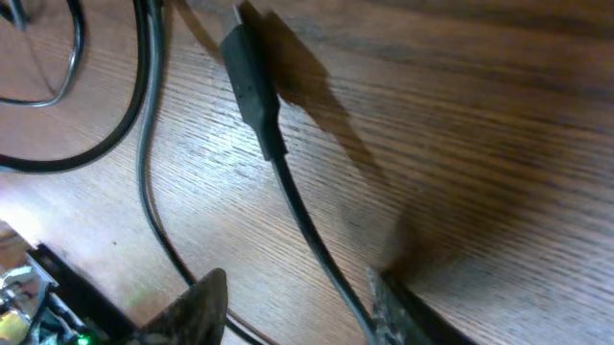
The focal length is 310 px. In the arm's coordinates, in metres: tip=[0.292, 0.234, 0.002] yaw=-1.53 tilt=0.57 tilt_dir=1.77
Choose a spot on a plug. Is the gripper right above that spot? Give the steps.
Plug: at (242, 54)
Spot straight below the gripper: (327, 254)
Gap right in the picture: about -0.024 m
Gap up in the picture: about 0.064 m
Picture right, in the arm's axes = (cos(yaw), sin(yaw)) = (cos(-1.53), sin(-1.53)) = (0.041, -0.999)
Picture up, in the arm's axes = (-sin(yaw), cos(yaw)) = (0.999, 0.041)
Move = gap right * picture right + gap up * picture up = -0.024 * (0.041, -0.999) + 0.064 * (0.999, 0.041) = (0.063, 0.027) m
New position = tip + move = (0.292, 0.234) + (0.063, 0.027) = (0.355, 0.261) m
Length of the move = sqrt(0.063^2 + 0.027^2) = 0.069 m
Lined up (within 0.02 m)? 0.069 >= 0.02, so no
